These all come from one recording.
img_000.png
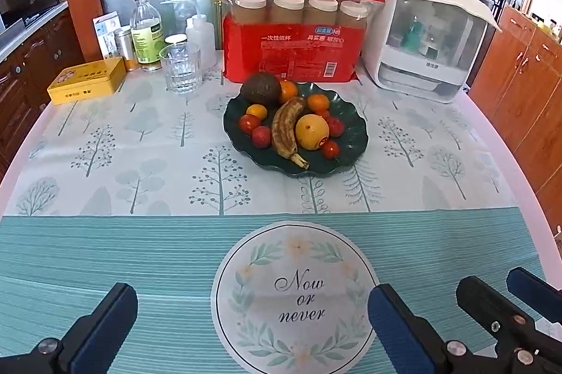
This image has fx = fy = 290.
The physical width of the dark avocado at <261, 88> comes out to 2.7 inches.
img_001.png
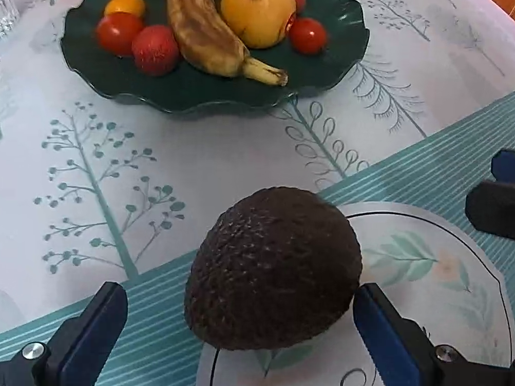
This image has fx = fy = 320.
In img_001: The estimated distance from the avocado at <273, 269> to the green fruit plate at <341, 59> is 6.5 inches.
